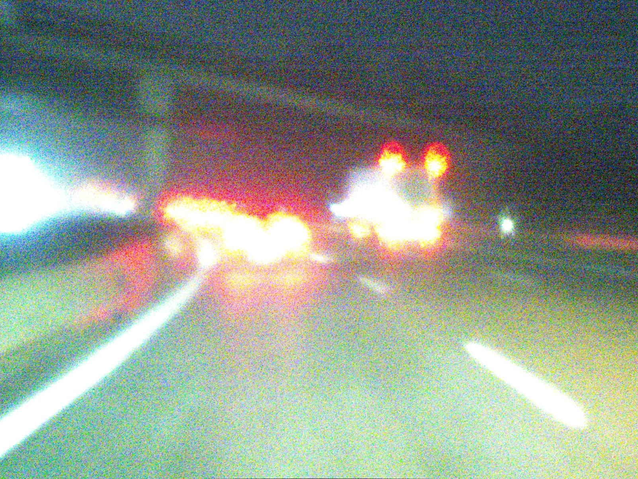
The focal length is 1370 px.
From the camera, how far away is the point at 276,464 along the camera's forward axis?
28.6 feet

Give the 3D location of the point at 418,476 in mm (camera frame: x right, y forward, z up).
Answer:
(586, 8101, -1390)

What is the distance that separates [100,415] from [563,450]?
12.0ft

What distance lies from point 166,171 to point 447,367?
141 feet

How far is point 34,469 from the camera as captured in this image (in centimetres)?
849

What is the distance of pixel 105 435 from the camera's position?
955cm

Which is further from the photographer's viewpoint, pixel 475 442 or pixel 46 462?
pixel 475 442

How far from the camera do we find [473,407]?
11.2 meters

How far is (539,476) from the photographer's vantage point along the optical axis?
8.18 meters

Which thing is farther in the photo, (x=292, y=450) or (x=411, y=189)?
(x=411, y=189)

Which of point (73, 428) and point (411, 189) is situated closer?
point (73, 428)

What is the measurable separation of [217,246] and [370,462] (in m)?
27.0

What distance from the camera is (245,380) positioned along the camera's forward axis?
12.6 meters

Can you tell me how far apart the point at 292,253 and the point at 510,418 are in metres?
25.0

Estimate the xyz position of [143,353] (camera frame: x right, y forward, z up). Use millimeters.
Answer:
(-1970, 15359, -1273)

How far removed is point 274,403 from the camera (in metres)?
11.3

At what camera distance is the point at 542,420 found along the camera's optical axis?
34.1ft

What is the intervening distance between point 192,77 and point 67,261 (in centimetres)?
3664

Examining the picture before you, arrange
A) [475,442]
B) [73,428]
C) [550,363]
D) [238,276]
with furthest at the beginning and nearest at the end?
1. [238,276]
2. [550,363]
3. [73,428]
4. [475,442]

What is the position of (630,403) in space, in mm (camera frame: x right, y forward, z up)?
(2606, 11465, -1365)

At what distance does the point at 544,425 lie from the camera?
1022 centimetres

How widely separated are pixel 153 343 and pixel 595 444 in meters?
9.03

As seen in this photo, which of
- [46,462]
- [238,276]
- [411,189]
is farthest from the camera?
[411,189]
